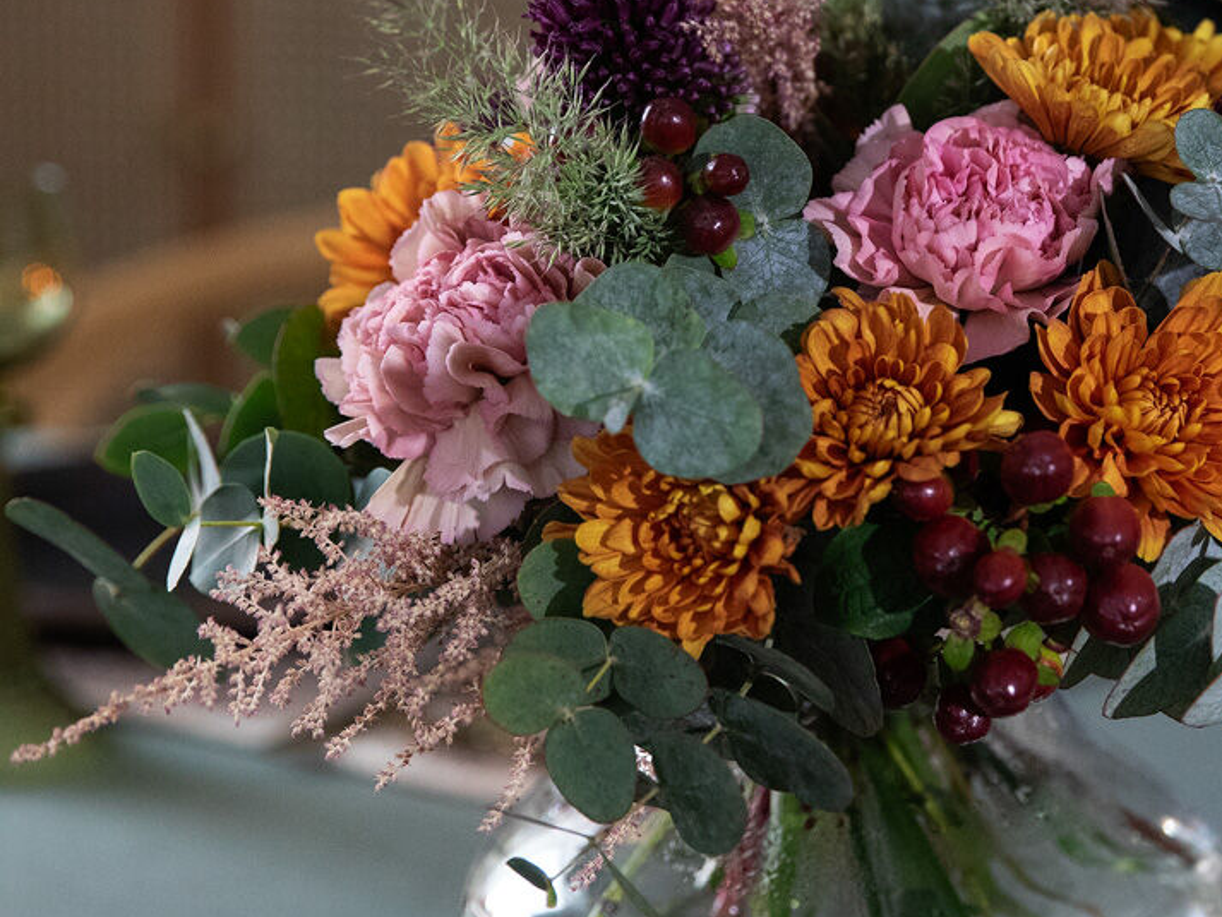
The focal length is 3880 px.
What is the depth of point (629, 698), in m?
0.841
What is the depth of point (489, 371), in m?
0.847
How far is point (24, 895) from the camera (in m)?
1.184
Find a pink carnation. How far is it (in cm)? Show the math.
Position in the image: (453, 374)
Endpoints: (448, 539), (461, 194)
Size in pixels = √((461 - 448)² + (539 - 194)²) = 345 px
True size ≈ 7.5 cm
Distance = focal length · true size / size in pixels = 3880 · 7.5 / 345 = 84.3 cm
